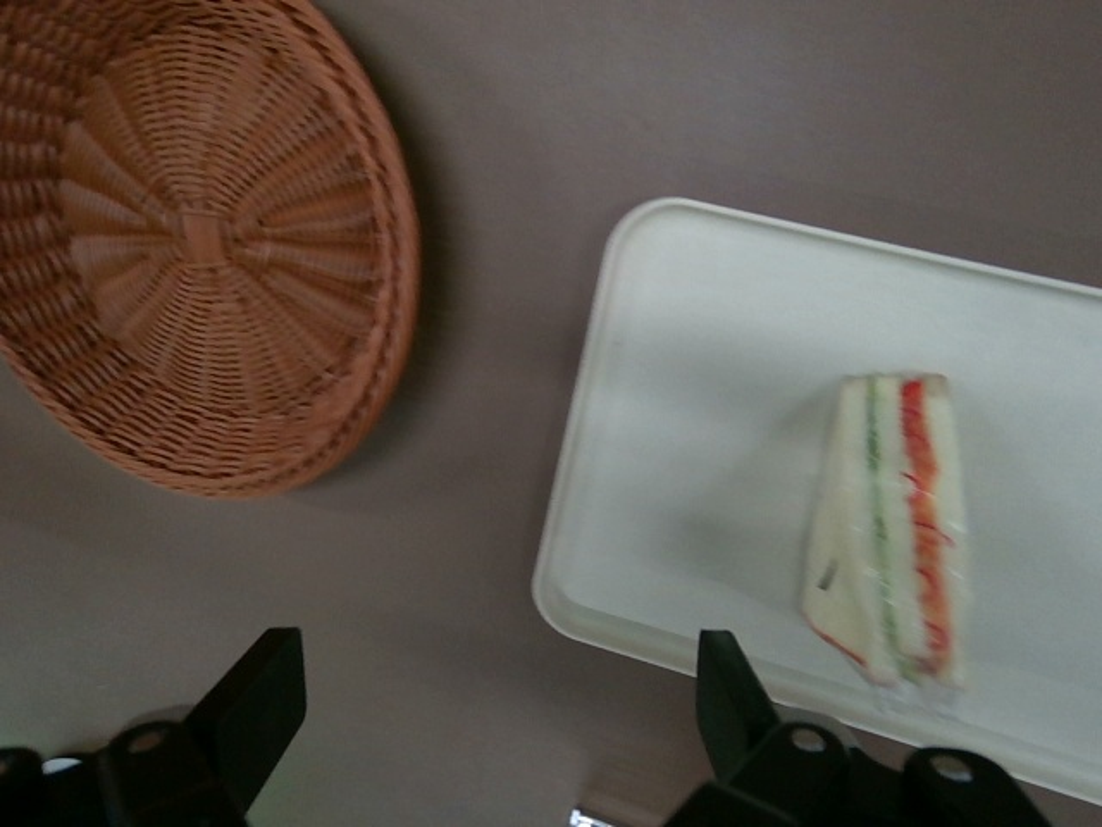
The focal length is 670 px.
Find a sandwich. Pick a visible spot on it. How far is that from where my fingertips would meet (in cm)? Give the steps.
Where the fingertips would meet: at (506, 636), depth ~ 16.3 cm
Sandwich: at (896, 526), depth ~ 31.7 cm
Forward = object depth - fingertip depth = 31.7 - 16.3 = 15.4 cm
Right of the fingertips ~ 17.4 cm
Down from the fingertips ~ -0.3 cm
Total distance = sqrt(forward**2 + right**2 + down**2) = sqrt(15.4**2 + 17.4**2 + (-0.3)**2) = 23.2 cm
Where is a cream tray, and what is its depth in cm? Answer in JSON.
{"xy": [724, 381], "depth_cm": 35.8}
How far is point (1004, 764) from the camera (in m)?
0.39
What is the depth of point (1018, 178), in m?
0.30
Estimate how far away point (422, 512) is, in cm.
42.7
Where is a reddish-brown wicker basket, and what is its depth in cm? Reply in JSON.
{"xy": [190, 242], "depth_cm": 39.4}
